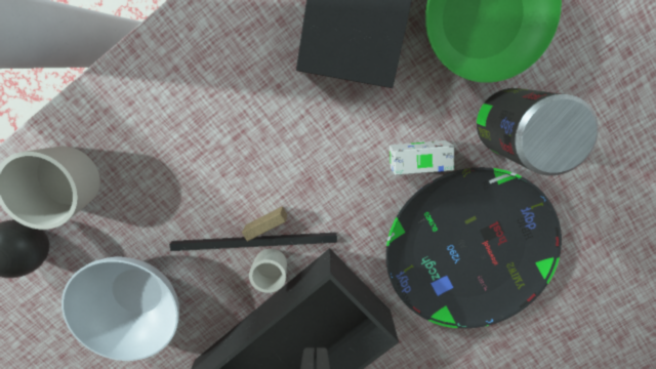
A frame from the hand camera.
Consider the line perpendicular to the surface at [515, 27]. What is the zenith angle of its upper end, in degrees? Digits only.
2
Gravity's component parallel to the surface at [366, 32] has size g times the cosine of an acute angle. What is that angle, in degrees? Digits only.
90
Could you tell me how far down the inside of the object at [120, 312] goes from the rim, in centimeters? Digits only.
5
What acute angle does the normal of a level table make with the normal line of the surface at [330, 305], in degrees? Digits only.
0
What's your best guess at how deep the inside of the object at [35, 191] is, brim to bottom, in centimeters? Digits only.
5
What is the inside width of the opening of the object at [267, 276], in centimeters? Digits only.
4
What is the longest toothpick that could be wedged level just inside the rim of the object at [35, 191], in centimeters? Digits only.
8
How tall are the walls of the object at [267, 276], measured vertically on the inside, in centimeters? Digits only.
3
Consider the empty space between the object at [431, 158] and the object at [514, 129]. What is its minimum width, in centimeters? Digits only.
4
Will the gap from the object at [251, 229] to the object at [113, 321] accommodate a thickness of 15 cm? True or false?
false
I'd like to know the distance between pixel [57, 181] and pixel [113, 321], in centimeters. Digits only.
19
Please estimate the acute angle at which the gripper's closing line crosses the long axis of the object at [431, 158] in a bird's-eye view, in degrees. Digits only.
6
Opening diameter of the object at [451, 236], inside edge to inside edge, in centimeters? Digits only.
21
